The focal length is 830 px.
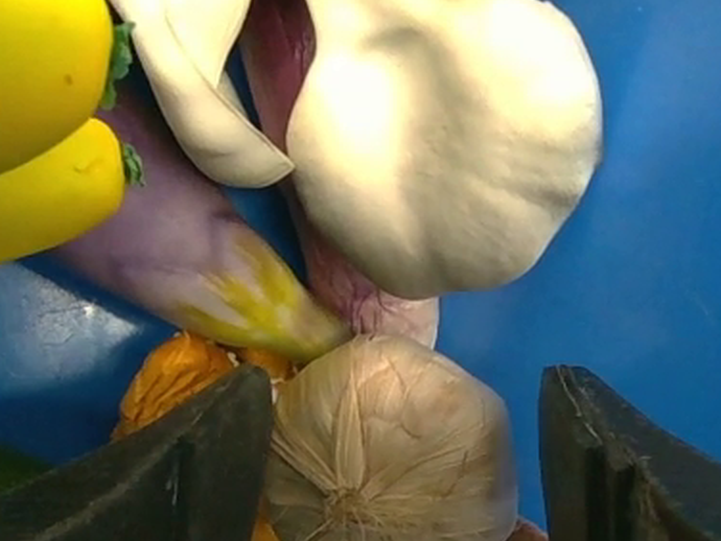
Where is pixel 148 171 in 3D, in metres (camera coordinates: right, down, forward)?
(-0.036, -0.017, 0.146)

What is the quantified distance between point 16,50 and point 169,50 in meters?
0.070

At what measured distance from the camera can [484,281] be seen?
15.1cm

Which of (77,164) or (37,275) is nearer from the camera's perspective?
(77,164)

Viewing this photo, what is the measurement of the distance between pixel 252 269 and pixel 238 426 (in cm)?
3.7

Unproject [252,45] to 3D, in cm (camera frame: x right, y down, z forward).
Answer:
(-1.9, -4.1, 15.5)

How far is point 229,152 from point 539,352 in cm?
7.2

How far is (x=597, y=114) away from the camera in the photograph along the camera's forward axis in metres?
0.140

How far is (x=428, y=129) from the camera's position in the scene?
0.147m

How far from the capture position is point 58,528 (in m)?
0.077

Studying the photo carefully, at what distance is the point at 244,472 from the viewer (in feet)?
0.420

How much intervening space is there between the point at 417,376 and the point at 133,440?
0.186ft

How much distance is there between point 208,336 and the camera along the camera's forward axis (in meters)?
0.159

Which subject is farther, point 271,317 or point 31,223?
point 271,317

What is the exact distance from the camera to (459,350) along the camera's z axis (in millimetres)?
187

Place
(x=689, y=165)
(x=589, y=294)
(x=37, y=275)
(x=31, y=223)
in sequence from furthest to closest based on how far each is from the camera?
(x=37, y=275)
(x=589, y=294)
(x=689, y=165)
(x=31, y=223)

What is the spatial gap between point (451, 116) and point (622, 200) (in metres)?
0.034

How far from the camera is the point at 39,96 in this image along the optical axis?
0.223 ft

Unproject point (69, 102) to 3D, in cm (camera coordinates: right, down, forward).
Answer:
(-2.3, -1.4, 7.1)

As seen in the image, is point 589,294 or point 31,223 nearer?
point 31,223

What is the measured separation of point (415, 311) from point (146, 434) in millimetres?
84

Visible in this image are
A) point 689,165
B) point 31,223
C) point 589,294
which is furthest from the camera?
point 589,294

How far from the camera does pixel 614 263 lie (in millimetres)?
147
